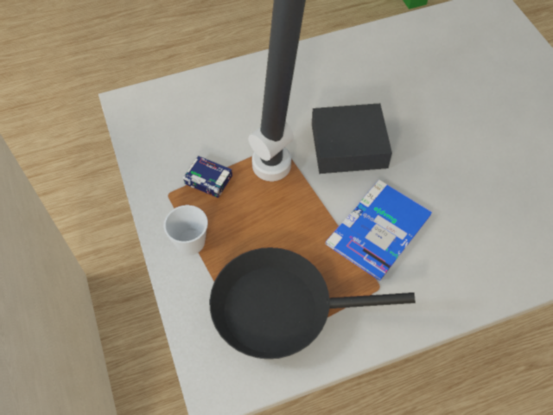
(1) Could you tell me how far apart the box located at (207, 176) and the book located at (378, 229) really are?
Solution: roughly 0.4 meters
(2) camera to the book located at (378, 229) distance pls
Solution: Around 1.4 meters.
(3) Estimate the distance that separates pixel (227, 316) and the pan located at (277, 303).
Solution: I get 0.1 meters.
